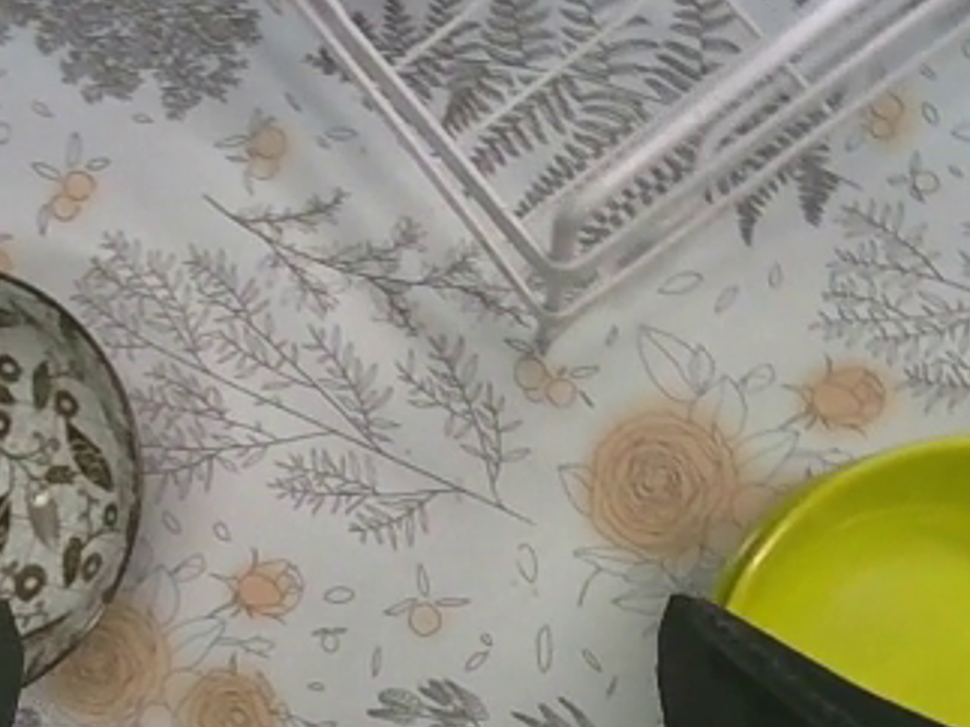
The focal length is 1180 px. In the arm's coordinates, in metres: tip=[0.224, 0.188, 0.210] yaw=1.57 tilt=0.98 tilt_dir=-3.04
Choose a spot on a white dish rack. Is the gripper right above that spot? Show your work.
White dish rack: at (695, 16)
Going straight down, the gripper lands at: (446, 608)
Offset right in the image ≈ 0.074 m
Offset up in the image ≈ 0.171 m
Image right, in the arm's axes = (cos(yaw), sin(yaw)) = (cos(1.57), sin(1.57)) = (0.001, 1.000)
Image up, in the arm's axes = (-sin(yaw), cos(yaw)) = (-1.000, 0.001)
Move = offset right * image right + offset up * image up = 0.074 * (0.001, 1.000) + 0.171 * (-1.000, 0.001) = (-0.171, 0.074) m
Goal = tip + move = (0.224, 0.188) + (-0.171, 0.074) = (0.053, 0.262) m
Distance to move = sqrt((-0.171)^2 + 0.074^2) = 0.186 m
Lined up (within 0.02 m)? 0.186 >= 0.02, so no
